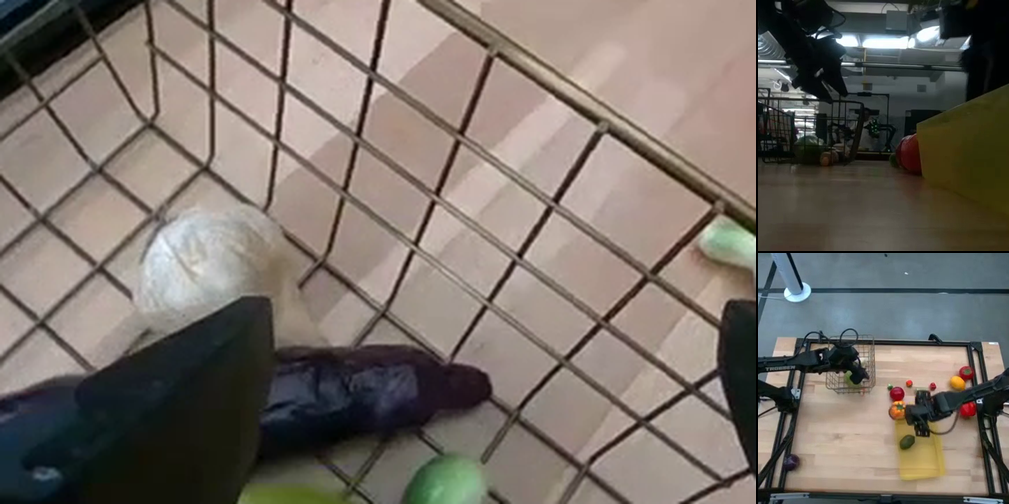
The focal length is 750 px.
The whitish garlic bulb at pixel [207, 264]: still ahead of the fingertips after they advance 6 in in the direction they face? No.
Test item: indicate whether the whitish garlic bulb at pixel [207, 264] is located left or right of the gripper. The whitish garlic bulb at pixel [207, 264]? left.
